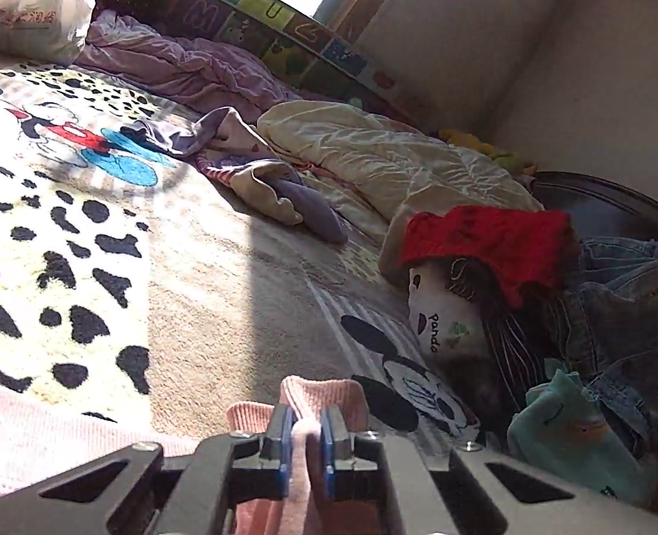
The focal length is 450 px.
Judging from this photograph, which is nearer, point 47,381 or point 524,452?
point 47,381

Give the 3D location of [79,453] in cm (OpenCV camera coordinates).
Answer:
(-10.6, 7.7, 15.5)

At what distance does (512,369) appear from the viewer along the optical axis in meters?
0.434

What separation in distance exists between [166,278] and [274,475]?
25.5 centimetres

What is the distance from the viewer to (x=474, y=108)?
5.956 feet

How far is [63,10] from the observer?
0.642 m

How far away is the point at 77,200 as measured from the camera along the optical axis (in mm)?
342

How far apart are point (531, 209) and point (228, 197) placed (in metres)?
0.726

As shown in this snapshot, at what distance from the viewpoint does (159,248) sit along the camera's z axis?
0.355 m

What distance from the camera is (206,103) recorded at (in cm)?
103.7

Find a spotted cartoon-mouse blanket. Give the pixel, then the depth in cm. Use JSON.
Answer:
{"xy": [5, 237], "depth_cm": 23.4}

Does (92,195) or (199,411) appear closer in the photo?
(199,411)

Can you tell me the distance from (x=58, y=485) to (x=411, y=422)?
1.060 feet

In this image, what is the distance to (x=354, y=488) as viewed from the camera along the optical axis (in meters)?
0.092

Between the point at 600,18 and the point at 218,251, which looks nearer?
the point at 218,251

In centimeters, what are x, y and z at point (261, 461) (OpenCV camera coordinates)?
(-1.6, 4.6, 9.7)

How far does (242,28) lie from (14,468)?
60.48 inches

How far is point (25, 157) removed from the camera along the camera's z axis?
0.339m

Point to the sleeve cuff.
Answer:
(320,397)
